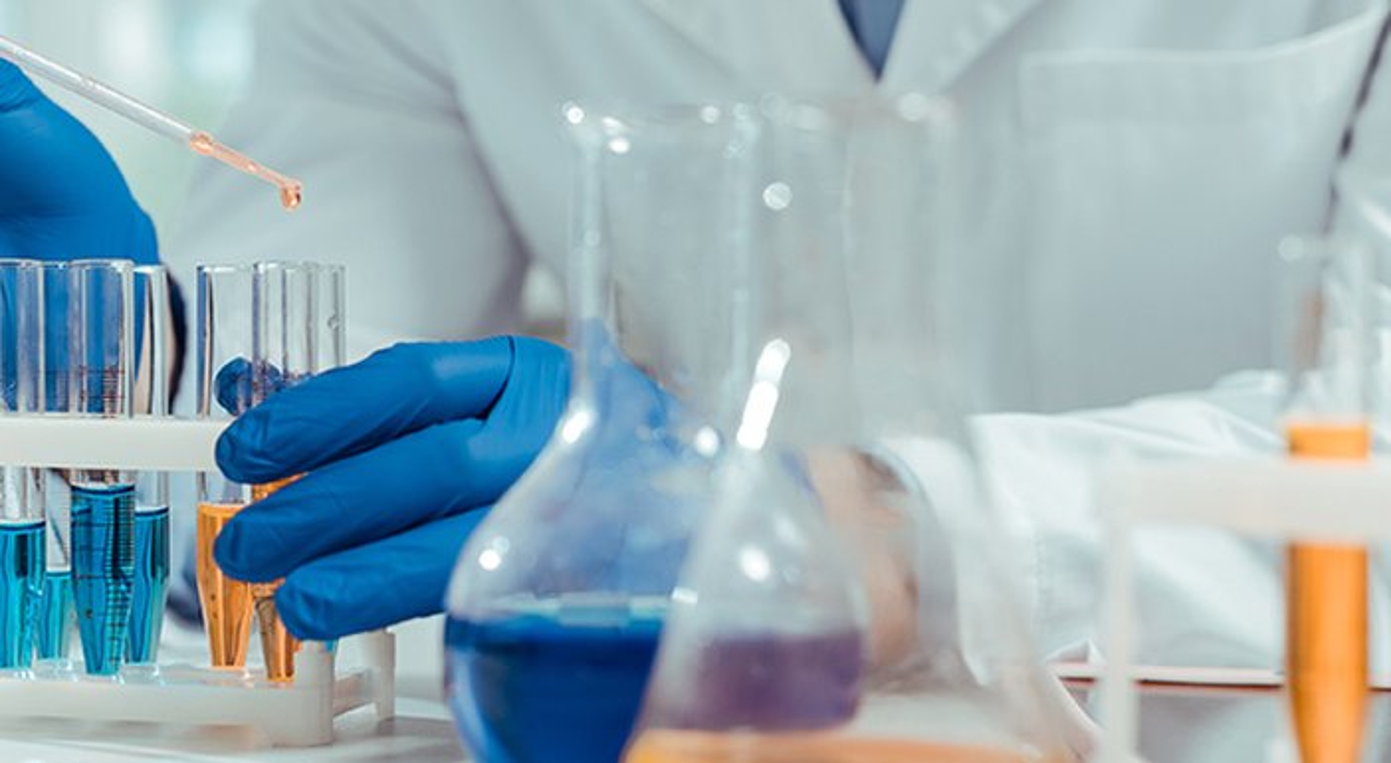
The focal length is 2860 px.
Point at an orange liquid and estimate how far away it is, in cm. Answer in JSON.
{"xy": [268, 613], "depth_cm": 69.4}
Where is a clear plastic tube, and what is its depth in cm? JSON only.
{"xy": [104, 486], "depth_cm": 69.6}
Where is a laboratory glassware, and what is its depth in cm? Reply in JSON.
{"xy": [274, 373], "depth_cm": 69.5}
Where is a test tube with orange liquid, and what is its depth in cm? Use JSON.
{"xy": [234, 381], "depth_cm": 69.8}
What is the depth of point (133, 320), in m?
0.691
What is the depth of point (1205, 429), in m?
0.902
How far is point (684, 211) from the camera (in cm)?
53.5
